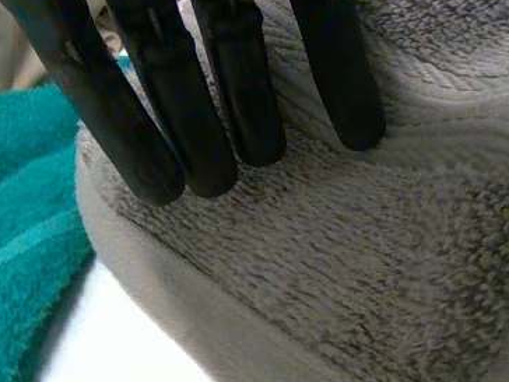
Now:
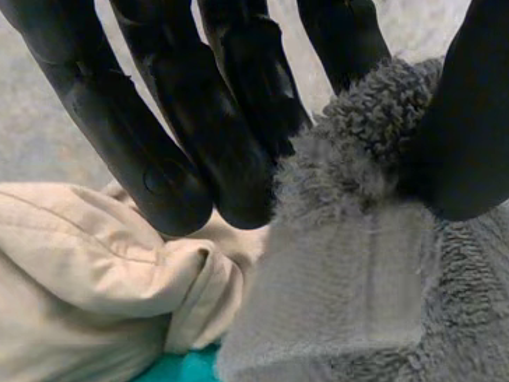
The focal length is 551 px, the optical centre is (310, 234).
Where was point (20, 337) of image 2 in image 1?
out of view
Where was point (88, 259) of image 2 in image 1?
out of view
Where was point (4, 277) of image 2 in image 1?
out of view
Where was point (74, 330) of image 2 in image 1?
out of view
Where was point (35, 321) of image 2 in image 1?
out of view
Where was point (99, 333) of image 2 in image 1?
out of view
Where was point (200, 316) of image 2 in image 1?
out of view
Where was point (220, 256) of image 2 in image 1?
out of view
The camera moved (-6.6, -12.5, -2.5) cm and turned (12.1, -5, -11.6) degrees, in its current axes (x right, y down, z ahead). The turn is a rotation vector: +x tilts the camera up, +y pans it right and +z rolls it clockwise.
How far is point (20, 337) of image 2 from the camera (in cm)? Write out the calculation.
Match in image 1: out of view, so can't triangulate
Estimated depth ≈ 34.8 cm
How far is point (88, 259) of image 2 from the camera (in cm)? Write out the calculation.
Match in image 1: out of view, so can't triangulate
Estimated depth ≈ 34.5 cm
